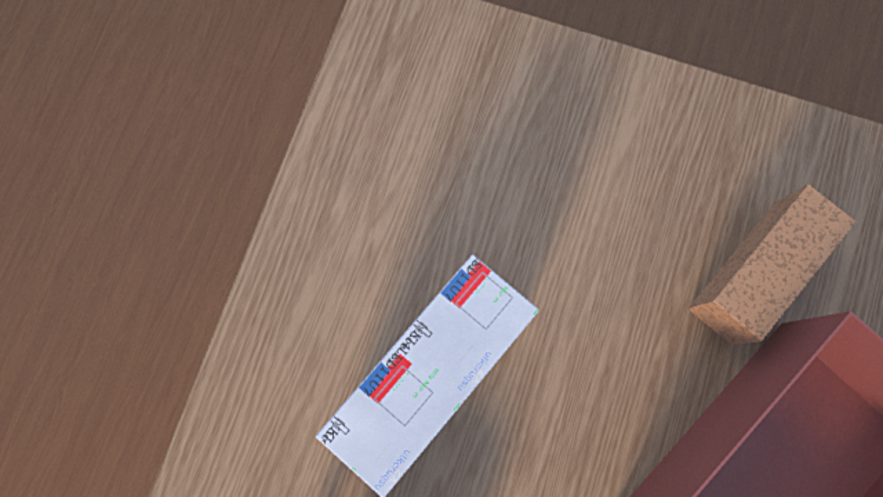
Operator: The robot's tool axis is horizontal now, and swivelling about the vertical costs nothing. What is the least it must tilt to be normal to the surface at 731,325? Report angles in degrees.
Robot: 1 degree
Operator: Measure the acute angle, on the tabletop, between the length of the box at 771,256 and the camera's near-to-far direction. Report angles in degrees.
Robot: 41 degrees
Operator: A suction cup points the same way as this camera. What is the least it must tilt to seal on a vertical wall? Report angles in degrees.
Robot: 79 degrees
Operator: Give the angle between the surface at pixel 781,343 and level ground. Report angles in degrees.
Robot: 90 degrees
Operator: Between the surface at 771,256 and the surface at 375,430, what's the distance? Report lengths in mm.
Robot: 325 millimeters
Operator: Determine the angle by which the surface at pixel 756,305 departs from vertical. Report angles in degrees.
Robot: 90 degrees
